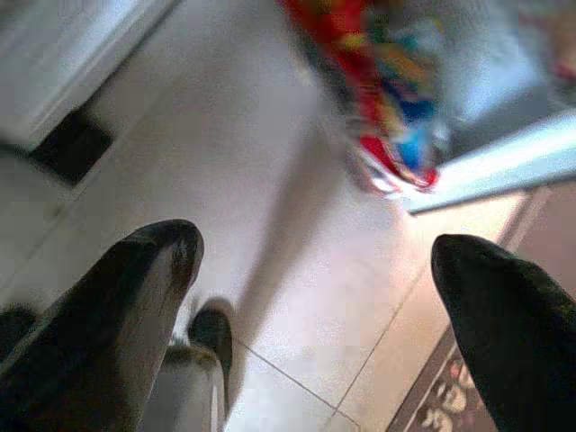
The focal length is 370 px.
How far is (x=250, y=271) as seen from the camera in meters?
0.643

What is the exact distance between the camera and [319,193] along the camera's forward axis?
66.1 cm

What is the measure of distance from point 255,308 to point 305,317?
0.300 ft

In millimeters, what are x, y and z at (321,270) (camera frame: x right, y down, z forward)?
(60, 106, 658)

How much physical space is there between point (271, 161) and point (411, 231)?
0.291 metres

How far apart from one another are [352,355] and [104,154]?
22.10 inches

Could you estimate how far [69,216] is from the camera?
0.611 metres

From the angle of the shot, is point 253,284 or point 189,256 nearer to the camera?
point 189,256

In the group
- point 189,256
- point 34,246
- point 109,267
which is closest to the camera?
point 109,267

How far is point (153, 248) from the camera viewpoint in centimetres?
7.5

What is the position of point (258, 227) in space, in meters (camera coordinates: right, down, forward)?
(-0.052, 0.027, 0.646)

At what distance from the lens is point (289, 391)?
25.28 inches

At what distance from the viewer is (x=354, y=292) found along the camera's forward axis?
663mm

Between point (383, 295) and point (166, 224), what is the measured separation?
2.078ft

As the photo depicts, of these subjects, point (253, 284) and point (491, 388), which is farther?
point (253, 284)

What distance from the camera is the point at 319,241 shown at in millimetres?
659

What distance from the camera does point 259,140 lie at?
2.135 feet
